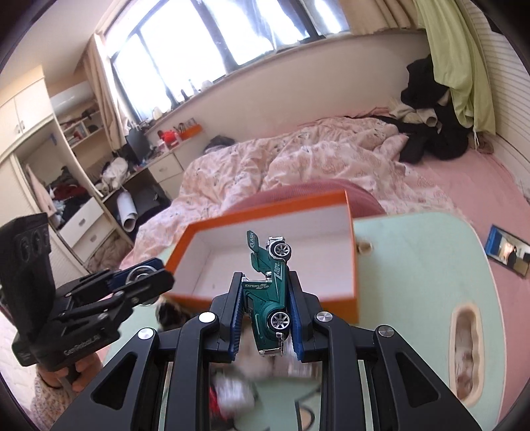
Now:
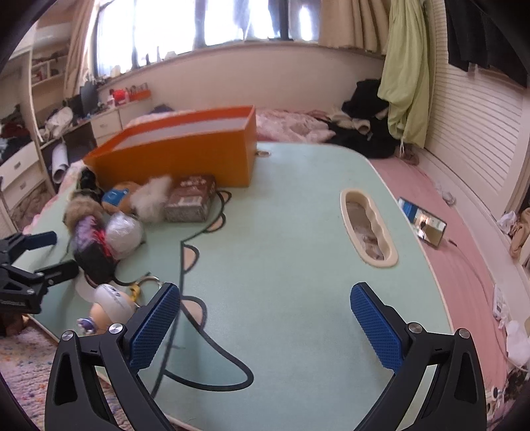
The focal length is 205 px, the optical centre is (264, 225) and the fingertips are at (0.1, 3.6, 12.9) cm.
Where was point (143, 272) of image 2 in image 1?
[263, 427]
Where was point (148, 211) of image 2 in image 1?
[256, 375]
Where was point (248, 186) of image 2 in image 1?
[357, 317]
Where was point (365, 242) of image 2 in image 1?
[463, 360]
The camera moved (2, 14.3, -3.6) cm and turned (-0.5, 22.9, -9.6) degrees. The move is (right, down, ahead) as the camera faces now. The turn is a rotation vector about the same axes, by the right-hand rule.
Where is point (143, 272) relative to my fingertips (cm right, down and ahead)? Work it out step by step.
In image 1: (263, 427)
Lens distortion: too large to triangulate
Estimated depth ≈ 14.2 cm
Right of the camera ≈ -9.8 cm
Down from the camera ≈ 3.8 cm
Offset = (right, down, depth) - fingertips = (-9.8, 3.8, 14.2) - (0.1, 3.6, 12.9) = (-9.9, 0.2, 1.3) cm
Between the fingers? no
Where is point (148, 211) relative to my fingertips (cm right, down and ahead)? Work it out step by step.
In image 1: (256, 375)
Lens distortion: too large to triangulate
Estimated depth ≈ 16.8 cm
Right of the camera ≈ -10.8 cm
Down from the camera ≈ -1.3 cm
Offset = (right, down, depth) - fingertips = (-10.8, -1.3, 16.8) - (0.1, 3.6, 12.9) = (-10.9, -4.9, 3.9) cm
Between the fingers? no
